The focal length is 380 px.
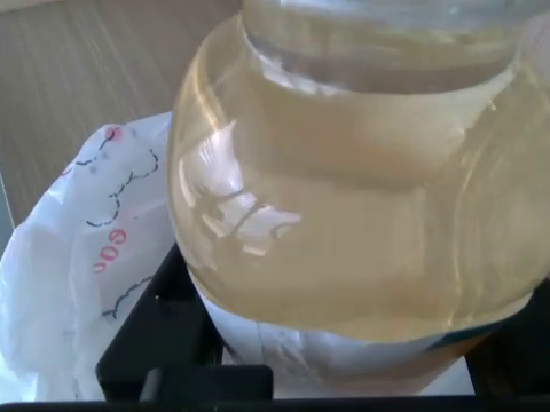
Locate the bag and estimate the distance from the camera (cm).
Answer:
(69, 263), 21.4 cm

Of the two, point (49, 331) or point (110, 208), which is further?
point (110, 208)

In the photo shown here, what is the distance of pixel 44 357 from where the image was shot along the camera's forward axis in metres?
0.18

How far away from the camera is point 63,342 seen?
0.19 meters

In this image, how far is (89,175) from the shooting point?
24.0 centimetres

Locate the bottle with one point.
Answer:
(374,196)

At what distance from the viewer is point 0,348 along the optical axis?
0.17 meters

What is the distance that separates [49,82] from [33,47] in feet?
0.22

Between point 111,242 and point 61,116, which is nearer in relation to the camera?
point 111,242

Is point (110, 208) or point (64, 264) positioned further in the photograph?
point (110, 208)

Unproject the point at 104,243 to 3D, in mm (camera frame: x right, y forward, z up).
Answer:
(-114, 259, -25)

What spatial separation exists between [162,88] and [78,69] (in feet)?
0.31

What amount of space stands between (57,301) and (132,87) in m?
0.26

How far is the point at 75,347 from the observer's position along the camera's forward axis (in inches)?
7.79

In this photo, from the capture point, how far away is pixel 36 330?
0.18 metres

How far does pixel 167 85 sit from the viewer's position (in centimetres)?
39.6

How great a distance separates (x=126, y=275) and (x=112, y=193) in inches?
2.24

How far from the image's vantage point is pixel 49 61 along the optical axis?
0.41 meters

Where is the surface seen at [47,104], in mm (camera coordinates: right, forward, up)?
(-220, 373, 99)
